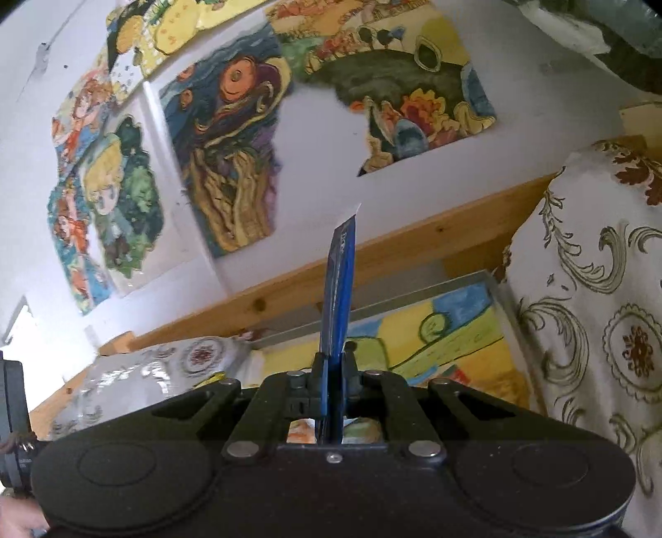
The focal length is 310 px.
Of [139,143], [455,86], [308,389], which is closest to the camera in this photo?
[308,389]

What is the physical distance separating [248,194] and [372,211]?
0.204 m

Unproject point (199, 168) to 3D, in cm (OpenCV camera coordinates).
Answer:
(-23.8, -20.4, 47.8)

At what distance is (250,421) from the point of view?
0.066 meters

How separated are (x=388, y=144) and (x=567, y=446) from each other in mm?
446

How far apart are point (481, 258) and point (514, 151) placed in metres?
0.185

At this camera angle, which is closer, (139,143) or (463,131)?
(463,131)

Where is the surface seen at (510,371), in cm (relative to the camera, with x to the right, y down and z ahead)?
(14.6, 7.2, 22.1)

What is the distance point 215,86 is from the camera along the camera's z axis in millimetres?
427

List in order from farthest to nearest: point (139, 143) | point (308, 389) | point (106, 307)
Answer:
point (106, 307) > point (139, 143) > point (308, 389)

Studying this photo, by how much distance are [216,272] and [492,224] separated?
457 mm

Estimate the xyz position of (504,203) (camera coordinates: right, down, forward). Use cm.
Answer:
(22.0, -10.6, 34.9)

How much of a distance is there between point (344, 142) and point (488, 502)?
465 millimetres

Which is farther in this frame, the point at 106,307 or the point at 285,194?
the point at 106,307

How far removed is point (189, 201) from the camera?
19.66 inches

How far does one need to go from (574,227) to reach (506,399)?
0.171m

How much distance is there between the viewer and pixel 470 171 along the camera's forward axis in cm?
40.7

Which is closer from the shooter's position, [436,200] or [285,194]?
[436,200]

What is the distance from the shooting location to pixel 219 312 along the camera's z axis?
0.480m

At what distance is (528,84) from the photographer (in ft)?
1.105

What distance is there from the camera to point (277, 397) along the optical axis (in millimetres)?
80

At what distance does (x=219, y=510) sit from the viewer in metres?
0.037

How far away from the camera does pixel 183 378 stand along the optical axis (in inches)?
14.59
